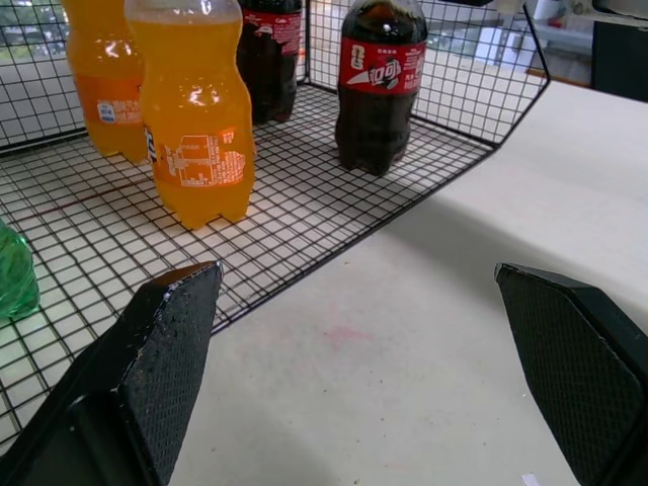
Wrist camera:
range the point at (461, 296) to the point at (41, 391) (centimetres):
20.5
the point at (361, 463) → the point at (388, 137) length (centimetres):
22.7
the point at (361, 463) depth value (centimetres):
14.9
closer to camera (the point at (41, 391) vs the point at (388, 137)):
point at (41, 391)
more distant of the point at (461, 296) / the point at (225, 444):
point at (461, 296)
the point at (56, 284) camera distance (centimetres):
21.1
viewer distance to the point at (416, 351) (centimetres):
19.1
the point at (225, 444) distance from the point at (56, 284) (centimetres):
13.4
